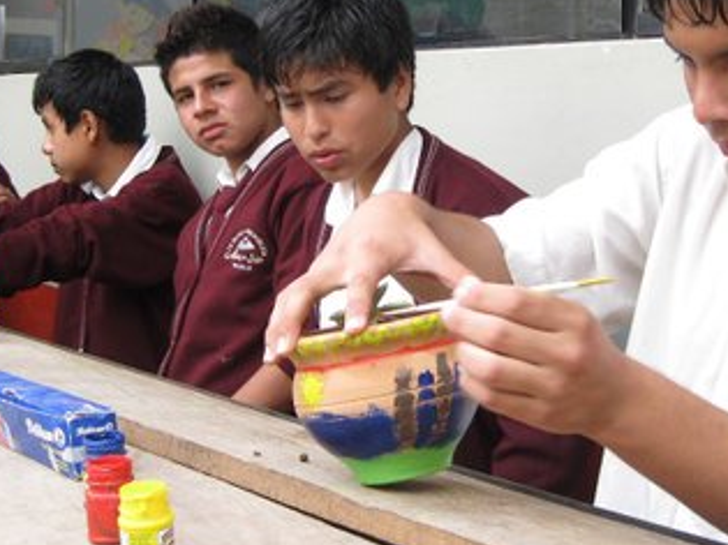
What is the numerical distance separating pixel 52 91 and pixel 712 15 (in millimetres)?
2360

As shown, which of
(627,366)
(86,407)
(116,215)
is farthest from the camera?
(116,215)

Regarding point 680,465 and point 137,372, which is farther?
point 137,372

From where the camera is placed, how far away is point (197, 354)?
2556 millimetres

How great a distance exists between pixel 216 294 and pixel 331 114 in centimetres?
55

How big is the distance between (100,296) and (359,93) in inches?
50.8

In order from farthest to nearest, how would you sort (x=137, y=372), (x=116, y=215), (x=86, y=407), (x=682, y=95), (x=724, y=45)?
(x=116, y=215) → (x=682, y=95) → (x=137, y=372) → (x=86, y=407) → (x=724, y=45)

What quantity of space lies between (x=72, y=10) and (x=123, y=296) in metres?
1.79

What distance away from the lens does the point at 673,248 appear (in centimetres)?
155

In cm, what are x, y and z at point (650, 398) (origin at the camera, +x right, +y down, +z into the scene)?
(23, 10, 108)

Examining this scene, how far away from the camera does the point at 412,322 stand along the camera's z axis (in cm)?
119

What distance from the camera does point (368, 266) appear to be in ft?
4.44

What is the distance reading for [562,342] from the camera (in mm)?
1035

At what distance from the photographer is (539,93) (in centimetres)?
279

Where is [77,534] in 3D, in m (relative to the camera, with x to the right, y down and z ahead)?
(-0.27, 0.24, 1.26)

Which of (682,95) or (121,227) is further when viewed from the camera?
(121,227)

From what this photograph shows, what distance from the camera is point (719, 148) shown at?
139cm

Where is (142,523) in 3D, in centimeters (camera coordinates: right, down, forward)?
(-19, 21, 113)

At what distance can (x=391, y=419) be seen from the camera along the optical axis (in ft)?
4.02

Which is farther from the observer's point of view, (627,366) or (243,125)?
(243,125)

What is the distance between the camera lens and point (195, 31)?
9.36 feet

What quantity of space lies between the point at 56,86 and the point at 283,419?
189cm

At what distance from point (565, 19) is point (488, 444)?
1195 mm
